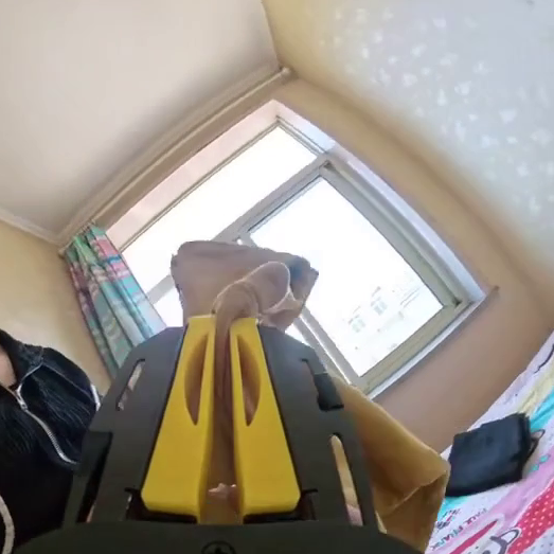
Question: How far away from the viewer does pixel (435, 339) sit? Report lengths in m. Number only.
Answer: 1.415

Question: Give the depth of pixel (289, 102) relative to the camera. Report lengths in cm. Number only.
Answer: 200.8

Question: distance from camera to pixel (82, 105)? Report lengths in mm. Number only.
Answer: 1398

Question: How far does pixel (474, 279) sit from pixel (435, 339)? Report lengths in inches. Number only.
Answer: 15.9

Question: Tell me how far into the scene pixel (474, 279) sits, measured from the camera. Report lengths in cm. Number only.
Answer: 146.5

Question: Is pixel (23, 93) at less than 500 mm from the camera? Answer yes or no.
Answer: No

